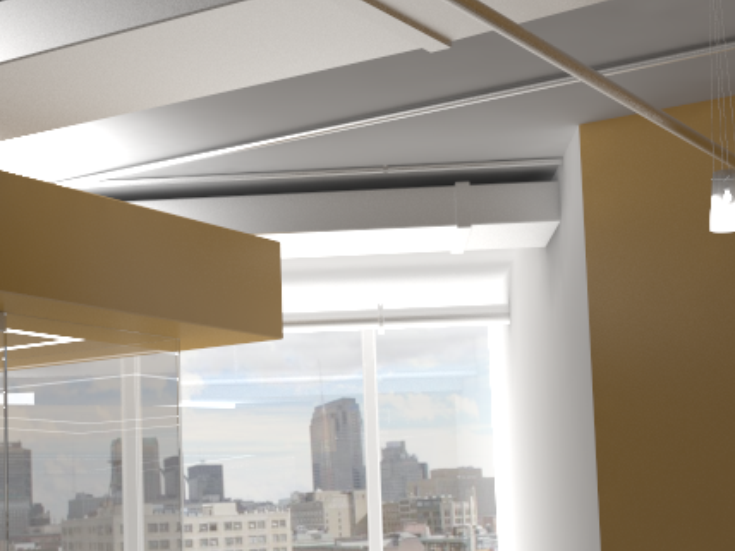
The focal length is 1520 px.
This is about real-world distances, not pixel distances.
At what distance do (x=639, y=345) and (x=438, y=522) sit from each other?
27.4ft

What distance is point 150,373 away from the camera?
402 inches

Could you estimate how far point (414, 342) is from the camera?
18.1 metres

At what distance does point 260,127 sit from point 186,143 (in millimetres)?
587

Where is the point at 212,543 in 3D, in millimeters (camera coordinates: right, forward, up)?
(-1818, 17661, -3146)

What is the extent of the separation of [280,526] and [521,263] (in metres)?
5.24

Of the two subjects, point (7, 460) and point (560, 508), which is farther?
point (560, 508)

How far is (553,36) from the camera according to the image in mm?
8357

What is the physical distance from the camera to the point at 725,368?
945 centimetres

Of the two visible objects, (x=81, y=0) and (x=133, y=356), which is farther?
(x=133, y=356)

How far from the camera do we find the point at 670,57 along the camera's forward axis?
8702 mm

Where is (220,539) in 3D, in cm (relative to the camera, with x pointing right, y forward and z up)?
(-172, 1766, -310)

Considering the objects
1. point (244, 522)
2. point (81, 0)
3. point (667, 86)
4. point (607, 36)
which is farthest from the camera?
point (244, 522)

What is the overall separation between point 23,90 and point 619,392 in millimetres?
4419

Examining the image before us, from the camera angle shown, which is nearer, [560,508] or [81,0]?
[81,0]

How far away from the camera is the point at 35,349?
9257 millimetres

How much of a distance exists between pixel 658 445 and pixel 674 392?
34 cm

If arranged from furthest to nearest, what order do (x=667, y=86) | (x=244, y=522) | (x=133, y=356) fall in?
1. (x=244, y=522)
2. (x=133, y=356)
3. (x=667, y=86)

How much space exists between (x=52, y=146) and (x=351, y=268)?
545 centimetres

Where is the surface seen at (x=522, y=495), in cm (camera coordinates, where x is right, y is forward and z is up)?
(147, 1464, -210)

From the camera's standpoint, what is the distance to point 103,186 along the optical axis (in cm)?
1104

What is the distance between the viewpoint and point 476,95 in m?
9.28

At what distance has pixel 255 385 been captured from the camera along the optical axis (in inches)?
707
